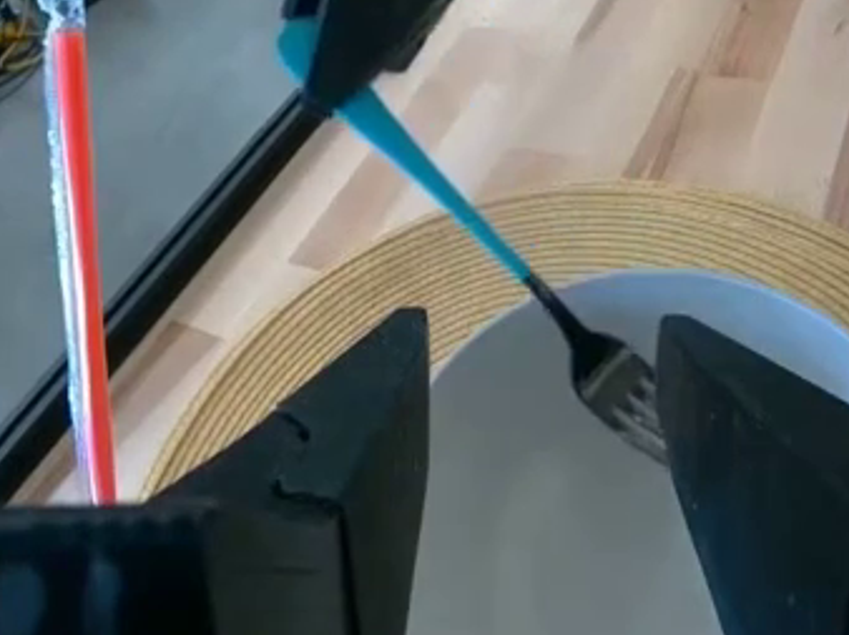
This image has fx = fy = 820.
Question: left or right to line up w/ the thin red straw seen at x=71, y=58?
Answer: left

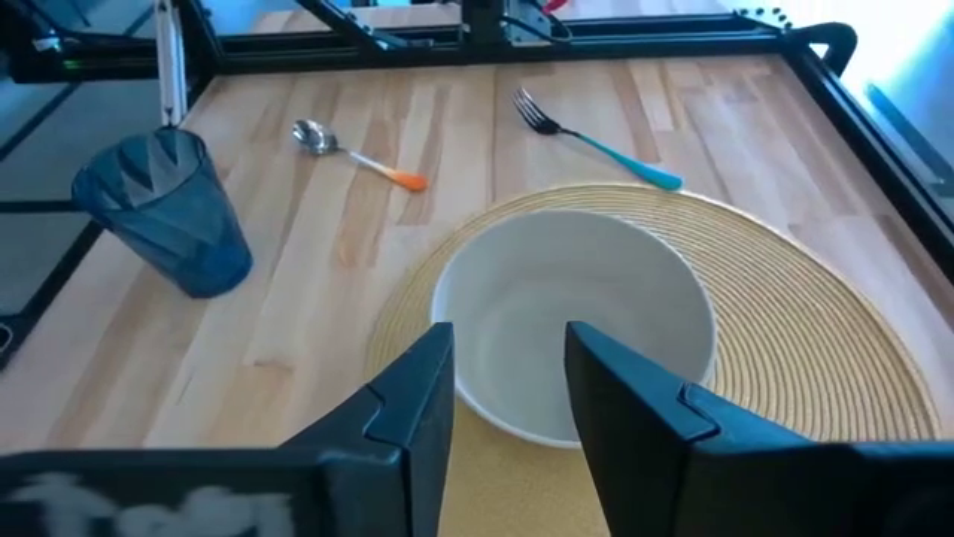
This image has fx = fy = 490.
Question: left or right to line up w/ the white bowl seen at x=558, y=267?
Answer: right

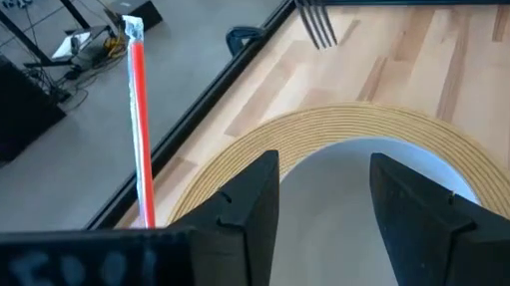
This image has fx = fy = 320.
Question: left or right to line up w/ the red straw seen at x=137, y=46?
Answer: left

